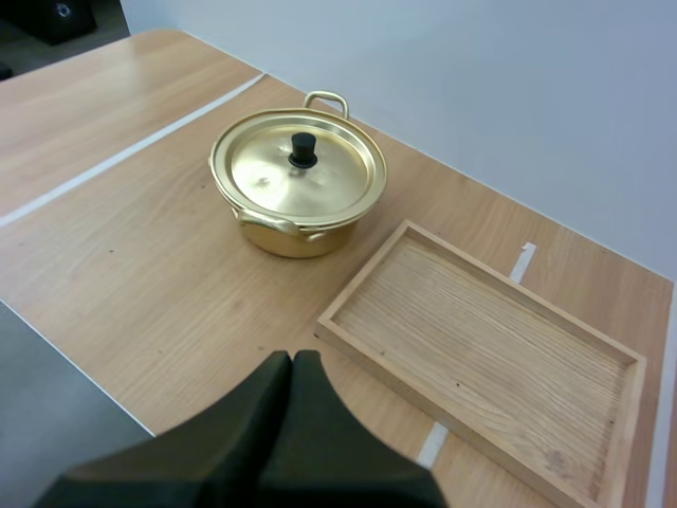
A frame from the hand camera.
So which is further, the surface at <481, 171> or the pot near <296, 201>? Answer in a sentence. Comparing the pot near <296, 201> and the surface at <481, 171>, the more distant object is the surface at <481, 171>.
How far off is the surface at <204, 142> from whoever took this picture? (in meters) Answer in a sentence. Relative to the camera, the surface at <204, 142> sits at a depth of 0.511 m.
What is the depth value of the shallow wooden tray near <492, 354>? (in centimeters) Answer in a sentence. The range from the camera to the shallow wooden tray near <492, 354> is 37.0 cm.
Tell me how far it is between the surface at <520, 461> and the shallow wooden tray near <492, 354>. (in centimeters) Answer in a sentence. Between the surface at <520, 461> and the shallow wooden tray near <492, 354>, the distance is 9.4 cm.
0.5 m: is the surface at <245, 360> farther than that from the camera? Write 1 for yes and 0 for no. 0
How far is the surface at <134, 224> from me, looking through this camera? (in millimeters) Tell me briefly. The surface at <134, 224> sits 418 mm from the camera.
